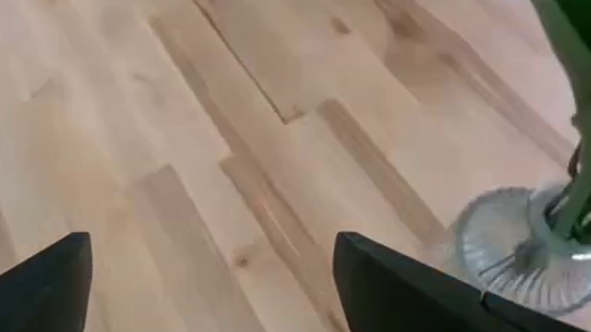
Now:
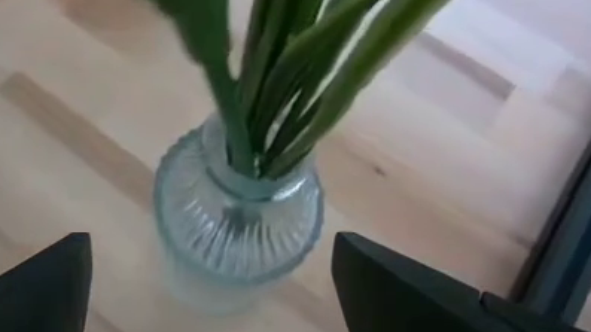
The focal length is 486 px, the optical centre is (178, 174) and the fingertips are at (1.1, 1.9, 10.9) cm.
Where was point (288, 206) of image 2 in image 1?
[575, 268]
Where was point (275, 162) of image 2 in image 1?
out of view
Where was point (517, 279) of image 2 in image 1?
out of view
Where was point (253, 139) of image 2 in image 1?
[582, 212]
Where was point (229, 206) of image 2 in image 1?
[523, 251]
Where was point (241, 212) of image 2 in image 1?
[531, 259]
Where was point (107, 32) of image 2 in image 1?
[414, 85]
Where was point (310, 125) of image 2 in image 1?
out of view
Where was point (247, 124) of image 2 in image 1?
[587, 201]
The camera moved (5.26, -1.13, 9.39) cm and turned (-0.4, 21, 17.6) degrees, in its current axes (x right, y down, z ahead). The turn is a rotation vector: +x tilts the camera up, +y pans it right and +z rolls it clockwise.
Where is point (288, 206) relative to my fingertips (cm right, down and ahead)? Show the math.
Same point in image 1: (575, 268)
Lens distortion: too large to triangulate
Depth ≈ 13.5 cm
Right of the camera = (x - centre x) * depth / focal length = (288 - 178) * 13.5 / 486 = 3.1 cm
Down from the camera = (y - centre y) * depth / focal length = (206 - 174) * 13.5 / 486 = 0.9 cm
Offset = (right, down, depth) - fingertips = (3.1, 0.9, 13.5) - (1.1, 1.9, 10.9) = (2.0, -1.0, 2.6) cm
If I closed now, would that point be between the fingertips? no
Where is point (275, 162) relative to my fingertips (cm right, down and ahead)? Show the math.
Same point in image 1: out of view, so can't triangulate
Depth ≈ 11.9 cm
Right of the camera = (x - centre x) * depth / focal length = (275 - 178) * 11.9 / 486 = 2.4 cm
Down from the camera = (y - centre y) * depth / focal length = (162 - 174) * 11.9 / 486 = -0.3 cm
Offset = (right, down, depth) - fingertips = (2.4, -0.3, 11.9) - (1.1, 1.9, 10.9) = (1.3, -2.2, 1.0) cm
If I closed now, would that point be between the fingertips? no
